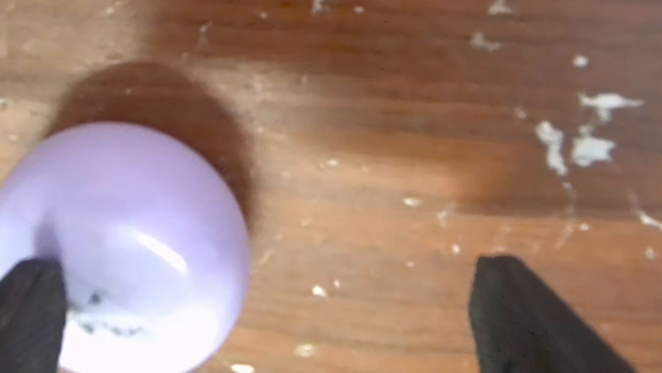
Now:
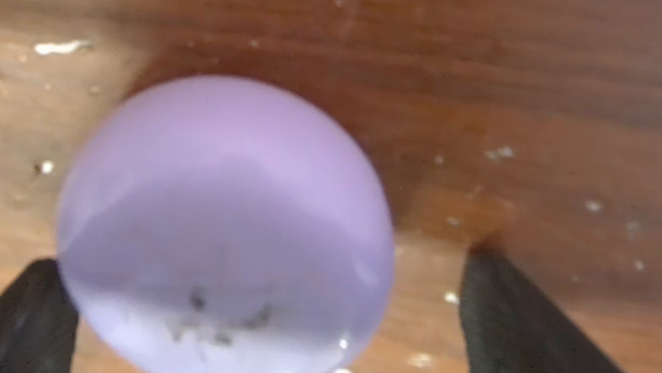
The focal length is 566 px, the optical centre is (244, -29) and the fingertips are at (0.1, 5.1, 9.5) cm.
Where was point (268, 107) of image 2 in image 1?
[136, 141]
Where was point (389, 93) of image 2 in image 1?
[235, 122]
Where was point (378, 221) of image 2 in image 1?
[236, 228]
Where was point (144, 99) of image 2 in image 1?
[43, 142]
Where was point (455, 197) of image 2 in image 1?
[302, 203]
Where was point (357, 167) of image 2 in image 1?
[215, 185]
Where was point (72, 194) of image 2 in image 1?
out of view
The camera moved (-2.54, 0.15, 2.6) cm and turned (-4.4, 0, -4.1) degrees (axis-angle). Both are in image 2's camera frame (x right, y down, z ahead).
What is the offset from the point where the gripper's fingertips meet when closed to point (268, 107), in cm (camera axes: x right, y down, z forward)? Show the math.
In image 1: (136, 141)
Lens distortion: small
Without the rotation = (136, 141) rotated by (4.4, 0, 4.1) degrees = (128, 87)
Disparity in x = 128 - 268 = -140 px
Pixels from centre = 128 - 244 = -116 px
Depth = (focal length * move right - pixels from centre * move ahead) / disparity = (566 * (-2.54) - (-116) * 2.6) / (-140) = (-1437.64 - (-301.6)) / (-140) = -1136.04 / (-140) = 8.1 cm
Right of the camera ≈ 0.3 cm
Down from the camera ≈ 1.8 cm
Offset = (right, down, depth) - fingertips = (0.3, 1.8, 8.1) - (0.1, 5.1, 9.5) = (0.2, -3.3, -1.4) cm
Is that point where the fingertips would close? no
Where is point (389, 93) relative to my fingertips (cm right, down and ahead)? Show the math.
In image 1: (235, 122)
Lens distortion: small
Without the rotation = (235, 122) rotated by (4.4, 0, 4.1) degrees = (226, 75)
Disparity in x = 226 - 389 = -163 px
Pixels from centre = 226 - 244 = -18 px
Depth = (focal length * move right - pixels from centre * move ahead) / disparity = (566 * (-2.54) - (-18) * 2.6) / (-163) = (-1437.64 - (-46.8)) / (-163) = -1390.84 / (-163) = 8.5 cm
Right of the camera = (x - centre x) * depth / focal length = (389 - 244) * 8.5 / 566 = 2.2 cm
Down from the camera = (y - centre y) * depth / focal length = (93 - (-29)) * 8.5 / 566 = 1.8 cm
Offset = (right, down, depth) - fingertips = (2.2, 1.8, 8.5) - (0.1, 5.1, 9.5) = (2.1, -3.3, -1.0) cm
Is that point where the fingertips would close? no
